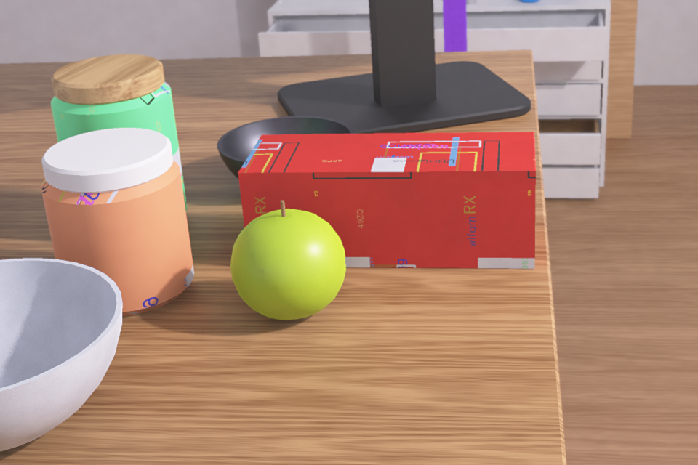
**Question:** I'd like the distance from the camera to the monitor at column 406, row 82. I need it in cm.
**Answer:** Approx. 102.0 centimetres

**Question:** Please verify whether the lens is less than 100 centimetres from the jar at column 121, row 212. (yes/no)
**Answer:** Yes

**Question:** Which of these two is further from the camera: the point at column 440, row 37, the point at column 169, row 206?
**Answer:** The point at column 440, row 37

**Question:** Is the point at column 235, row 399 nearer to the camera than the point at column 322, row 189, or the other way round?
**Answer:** The point at column 235, row 399

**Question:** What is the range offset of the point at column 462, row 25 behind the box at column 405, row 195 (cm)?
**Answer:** Approx. 138.1 centimetres

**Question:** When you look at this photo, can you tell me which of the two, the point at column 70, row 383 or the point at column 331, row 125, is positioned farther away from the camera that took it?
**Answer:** The point at column 331, row 125

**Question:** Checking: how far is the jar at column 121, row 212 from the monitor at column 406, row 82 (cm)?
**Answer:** Approx. 42.2 centimetres

